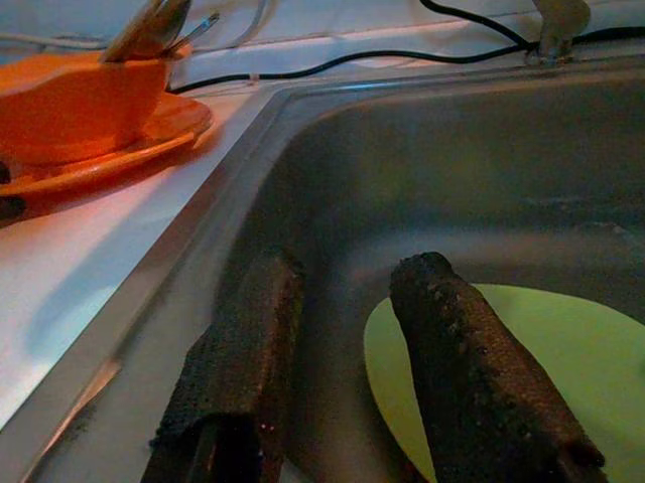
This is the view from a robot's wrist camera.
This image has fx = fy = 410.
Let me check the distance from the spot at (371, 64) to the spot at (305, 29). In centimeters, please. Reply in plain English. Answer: The distance is about 7.8 cm.
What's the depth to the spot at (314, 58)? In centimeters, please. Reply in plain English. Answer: I'd estimate 43.2 cm.
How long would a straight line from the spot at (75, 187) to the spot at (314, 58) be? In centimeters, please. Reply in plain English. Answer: My estimate is 28.1 cm.
